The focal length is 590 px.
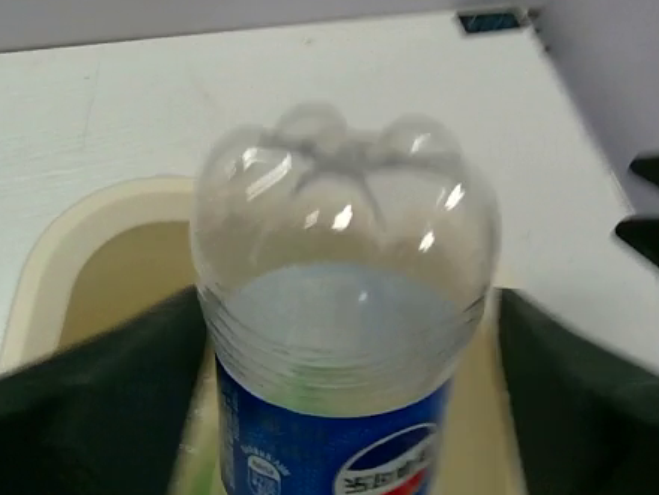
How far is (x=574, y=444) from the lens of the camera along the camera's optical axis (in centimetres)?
8.7

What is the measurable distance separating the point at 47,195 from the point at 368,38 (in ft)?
1.176

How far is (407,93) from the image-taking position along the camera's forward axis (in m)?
0.623

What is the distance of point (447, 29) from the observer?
0.676 m

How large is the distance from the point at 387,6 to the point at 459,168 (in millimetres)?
197

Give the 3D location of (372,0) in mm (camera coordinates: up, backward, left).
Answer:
(261, -612, -46)

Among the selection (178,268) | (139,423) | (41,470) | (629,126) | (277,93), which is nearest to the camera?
(41,470)

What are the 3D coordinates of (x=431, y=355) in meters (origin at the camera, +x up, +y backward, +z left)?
(-0.022, -0.117, -0.021)

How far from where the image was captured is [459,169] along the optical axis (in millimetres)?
604

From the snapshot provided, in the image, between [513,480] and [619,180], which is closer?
[513,480]

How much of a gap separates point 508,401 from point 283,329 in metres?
0.053

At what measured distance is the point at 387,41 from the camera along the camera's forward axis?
0.637 metres

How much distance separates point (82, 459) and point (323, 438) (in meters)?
0.045

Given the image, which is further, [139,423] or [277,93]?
[277,93]

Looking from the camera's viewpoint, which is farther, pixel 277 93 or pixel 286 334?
pixel 277 93

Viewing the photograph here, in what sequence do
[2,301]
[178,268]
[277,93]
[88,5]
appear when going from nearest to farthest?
[178,268]
[2,301]
[88,5]
[277,93]

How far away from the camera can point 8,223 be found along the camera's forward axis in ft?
1.478

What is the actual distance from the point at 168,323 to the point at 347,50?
1.780 ft

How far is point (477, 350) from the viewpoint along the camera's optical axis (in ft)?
0.910

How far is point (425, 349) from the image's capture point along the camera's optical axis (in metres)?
0.117

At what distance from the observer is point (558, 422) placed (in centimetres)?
9.4

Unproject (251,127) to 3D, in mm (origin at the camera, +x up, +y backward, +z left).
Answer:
(110, -546, 71)

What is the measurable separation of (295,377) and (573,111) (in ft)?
2.287
